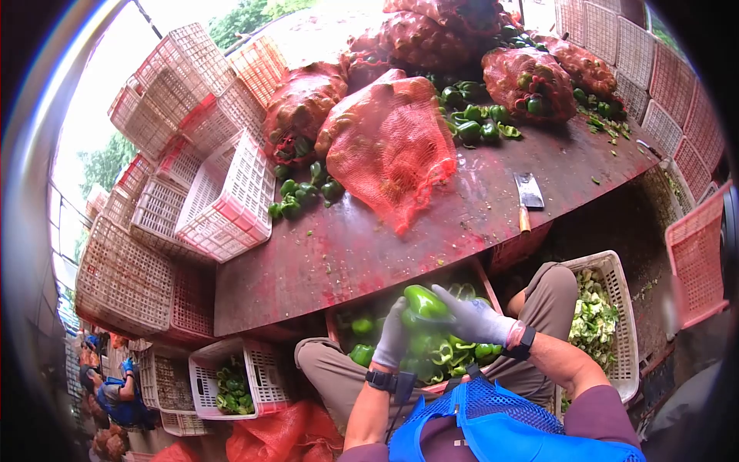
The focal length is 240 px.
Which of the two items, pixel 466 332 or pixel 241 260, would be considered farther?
pixel 241 260

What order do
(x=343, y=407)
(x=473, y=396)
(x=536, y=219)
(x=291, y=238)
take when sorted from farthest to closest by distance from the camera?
(x=291, y=238)
(x=536, y=219)
(x=343, y=407)
(x=473, y=396)

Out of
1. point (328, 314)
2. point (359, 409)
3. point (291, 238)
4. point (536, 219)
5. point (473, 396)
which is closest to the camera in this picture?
point (473, 396)

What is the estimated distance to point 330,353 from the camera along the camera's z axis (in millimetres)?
546

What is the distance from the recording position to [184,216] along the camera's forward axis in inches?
29.86

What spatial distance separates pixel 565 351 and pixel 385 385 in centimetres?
33.9

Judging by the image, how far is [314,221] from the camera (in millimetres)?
841

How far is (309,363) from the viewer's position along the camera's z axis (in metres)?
0.518

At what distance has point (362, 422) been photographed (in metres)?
0.347

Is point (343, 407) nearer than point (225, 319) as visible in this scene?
Yes

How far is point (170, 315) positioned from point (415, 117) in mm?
1224

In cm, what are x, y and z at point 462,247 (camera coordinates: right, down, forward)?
(23.3, 0.1, 62.1)

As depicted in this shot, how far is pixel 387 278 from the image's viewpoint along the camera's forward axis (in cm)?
65.5

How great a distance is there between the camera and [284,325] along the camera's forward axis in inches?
35.86

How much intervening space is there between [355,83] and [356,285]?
3.633 feet

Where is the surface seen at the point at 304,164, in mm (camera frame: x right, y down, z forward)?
(-333, -377, 1010)

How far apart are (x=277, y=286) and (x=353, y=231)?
1.062 feet

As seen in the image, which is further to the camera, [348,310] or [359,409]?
[348,310]

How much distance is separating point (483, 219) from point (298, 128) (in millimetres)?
784

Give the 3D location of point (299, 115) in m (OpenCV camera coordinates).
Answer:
(-0.312, -0.527, 0.814)

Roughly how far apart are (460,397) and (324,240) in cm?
63.4

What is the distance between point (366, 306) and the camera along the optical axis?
0.764 meters

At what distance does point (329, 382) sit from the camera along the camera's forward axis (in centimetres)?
48.6
